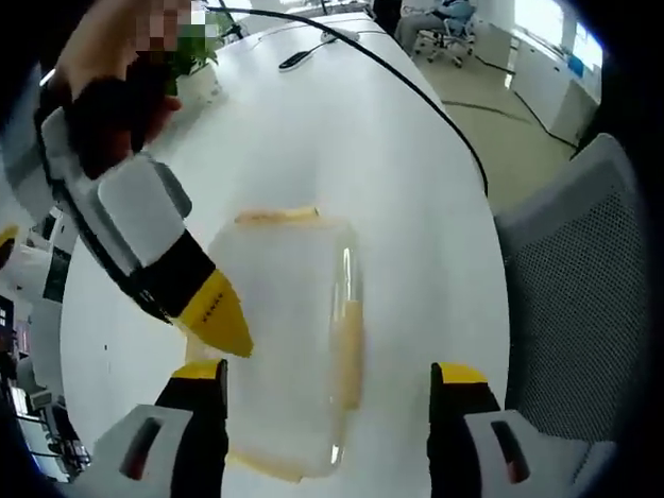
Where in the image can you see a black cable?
(420, 92)

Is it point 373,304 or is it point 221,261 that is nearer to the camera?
point 373,304

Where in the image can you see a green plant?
(191, 50)

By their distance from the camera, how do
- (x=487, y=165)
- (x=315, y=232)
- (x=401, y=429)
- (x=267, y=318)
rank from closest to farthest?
(x=401, y=429), (x=267, y=318), (x=315, y=232), (x=487, y=165)

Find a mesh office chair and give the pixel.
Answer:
(579, 305)

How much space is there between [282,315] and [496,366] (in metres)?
0.209

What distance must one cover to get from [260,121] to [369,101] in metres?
0.181

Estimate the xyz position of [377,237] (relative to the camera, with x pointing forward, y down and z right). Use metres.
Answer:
(0.210, -0.011, 0.043)

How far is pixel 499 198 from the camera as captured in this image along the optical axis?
106.4cm

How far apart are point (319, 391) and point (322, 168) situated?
23.5cm

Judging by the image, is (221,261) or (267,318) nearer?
(267,318)

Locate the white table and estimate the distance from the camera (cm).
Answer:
[388,177], 23.4 cm

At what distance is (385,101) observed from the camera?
294 mm

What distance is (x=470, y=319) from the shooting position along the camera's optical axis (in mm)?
166

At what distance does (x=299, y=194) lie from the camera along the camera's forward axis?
24.6 centimetres

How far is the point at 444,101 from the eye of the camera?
1455 millimetres

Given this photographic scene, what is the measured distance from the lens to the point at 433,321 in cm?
17.3

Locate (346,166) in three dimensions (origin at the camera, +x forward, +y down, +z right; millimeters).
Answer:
(250, -96, 17)

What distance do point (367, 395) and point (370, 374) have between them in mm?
20

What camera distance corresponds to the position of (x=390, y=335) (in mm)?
175

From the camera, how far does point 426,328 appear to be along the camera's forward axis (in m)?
0.171
